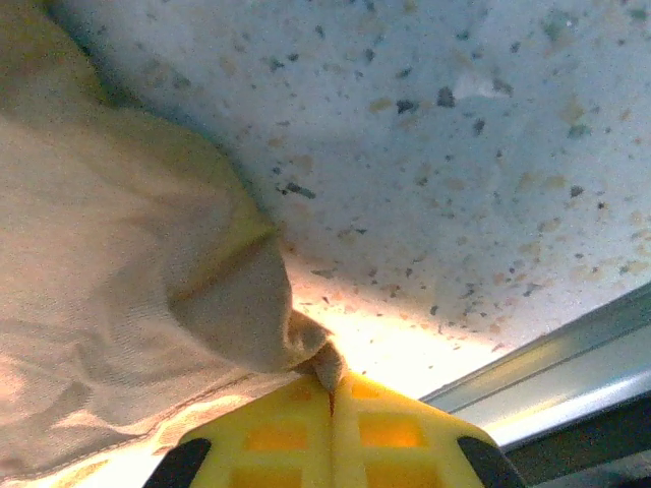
**Which one is deeper in the image, the surface at column 330, row 382 or the surface at column 300, row 128?**
the surface at column 330, row 382

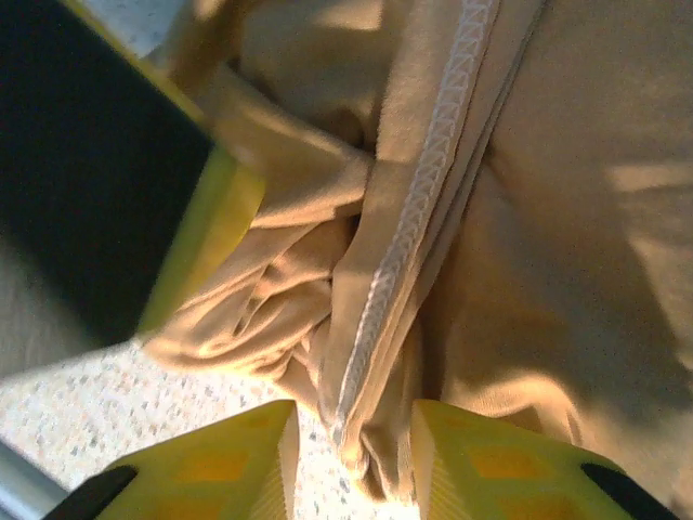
**Which one is deeper in the image, the surface at column 262, row 16 or the surface at column 448, row 21?**
the surface at column 262, row 16

